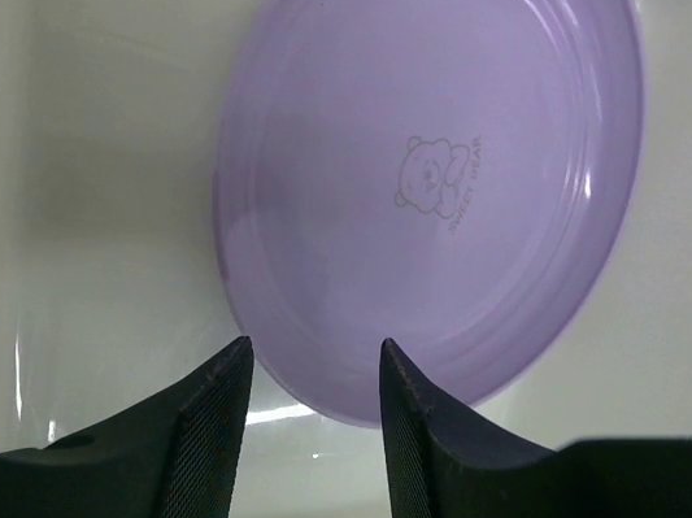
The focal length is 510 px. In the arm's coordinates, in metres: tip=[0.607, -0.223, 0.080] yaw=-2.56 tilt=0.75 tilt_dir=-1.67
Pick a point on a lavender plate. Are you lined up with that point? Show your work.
Lavender plate: pixel (432, 126)
Where the gripper would land, going straight down: (253, 296)
Offset right in the picture ≈ 0.076 m
Offset up in the picture ≈ 0.059 m
Picture right, in the arm's axes = (cos(yaw), sin(yaw)) = (cos(-2.56), sin(-2.56)) = (-0.836, -0.549)
Picture up, in the arm's axes = (-sin(yaw), cos(yaw)) = (0.549, -0.836)
Move = offset right × picture right + offset up × picture up = 0.076 × (-0.836, -0.549) + 0.059 × (0.549, -0.836) = (-0.031, -0.091) m
Target = tip + move = (0.607, -0.223) + (-0.031, -0.091) = (0.576, -0.314) m
Length of the move = √((-0.031)² + (-0.091)²) = 0.096 m
Lined up (within 0.02 m)? 0.096 ≥ 0.02, so no
